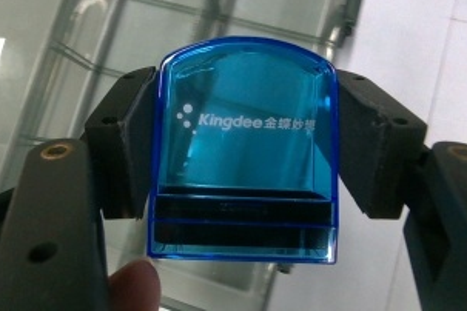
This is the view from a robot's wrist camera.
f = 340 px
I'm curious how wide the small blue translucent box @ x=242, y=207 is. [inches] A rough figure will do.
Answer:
It's about 2 in across.
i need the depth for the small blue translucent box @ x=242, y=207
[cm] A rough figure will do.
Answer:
Roughly 8 cm.
